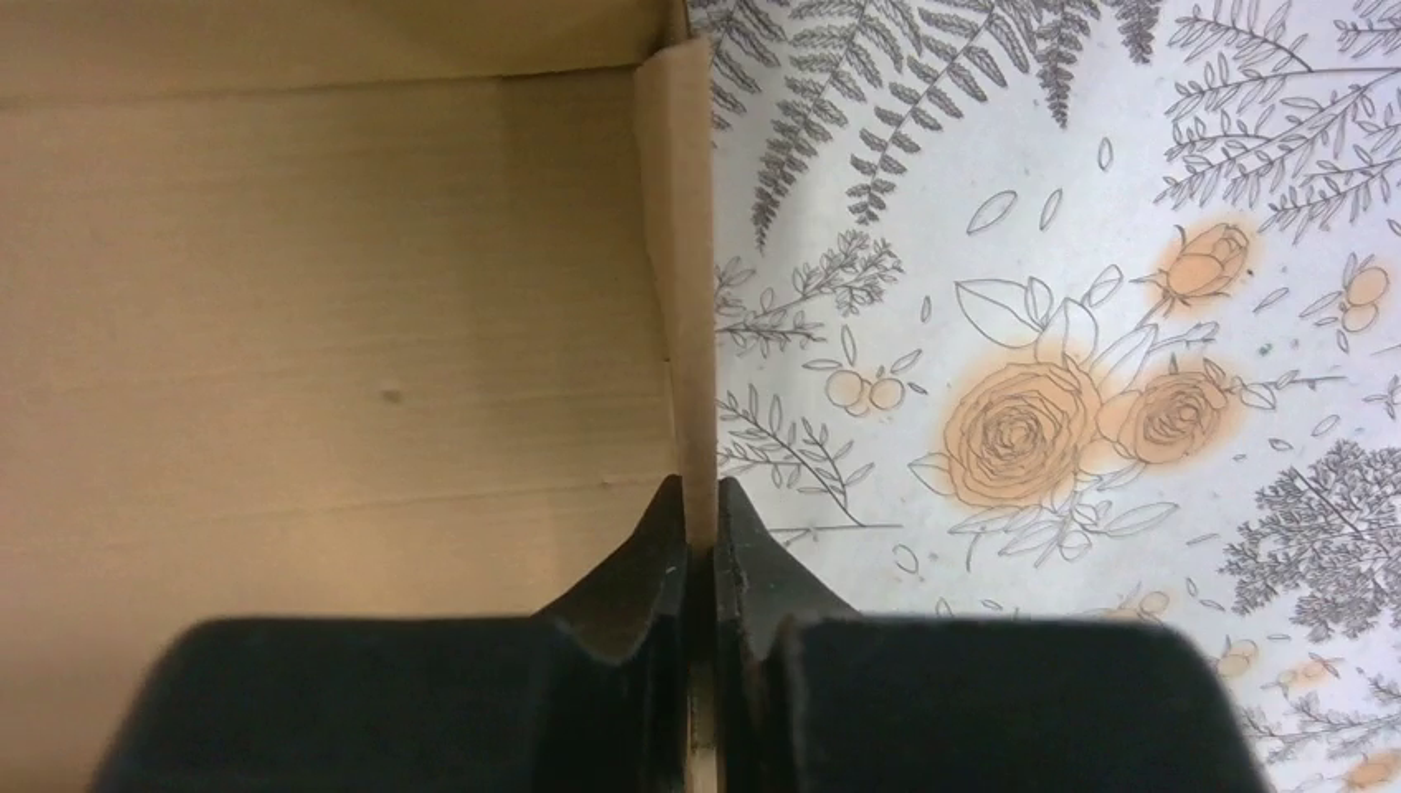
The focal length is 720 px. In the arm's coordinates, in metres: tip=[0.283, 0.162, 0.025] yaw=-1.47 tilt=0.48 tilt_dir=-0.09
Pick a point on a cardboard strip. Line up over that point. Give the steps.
Cardboard strip: at (673, 75)
Where the gripper would land: (695, 448)
Error right in the image ≈ -0.005 m
Error up in the image ≈ 0.079 m
Image right, in the arm's axes = (cos(yaw), sin(yaw)) = (cos(-1.47), sin(-1.47)) = (0.101, -0.995)
Image up, in the arm's axes = (-sin(yaw), cos(yaw)) = (0.995, 0.101)
Move = error right * image right + error up * image up = -0.005 * (0.101, -0.995) + 0.079 * (0.995, 0.101) = (0.078, 0.013) m
Goal = tip + move = (0.283, 0.162) + (0.078, 0.013) = (0.361, 0.175) m
Length of the move = sqrt(0.078^2 + 0.013^2) = 0.079 m
Lined up before the move (within 0.02 m)? 0.079 >= 0.02, so no
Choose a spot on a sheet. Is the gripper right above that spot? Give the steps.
Sheet: at (1058, 213)
Where the gripper would land: (695, 448)
Error right in the image ≈ 0.080 m
Error up in the image ≈ 0.052 m
Image right, in the arm's axes = (cos(yaw), sin(yaw)) = (cos(-1.47), sin(-1.47)) = (0.101, -0.995)
Image up, in the arm's axes = (-sin(yaw), cos(yaw)) = (0.995, 0.101)
Move = error right * image right + error up * image up = 0.080 * (0.101, -0.995) + 0.052 * (0.995, 0.101) = (0.060, -0.074) m
Goal = tip + move = (0.283, 0.162) + (0.060, -0.074) = (0.343, 0.088) m
Length of the move = sqrt(0.060^2 + (-0.074)^2) = 0.095 m
Lined up (within 0.02 m)? 0.095 >= 0.02, so no
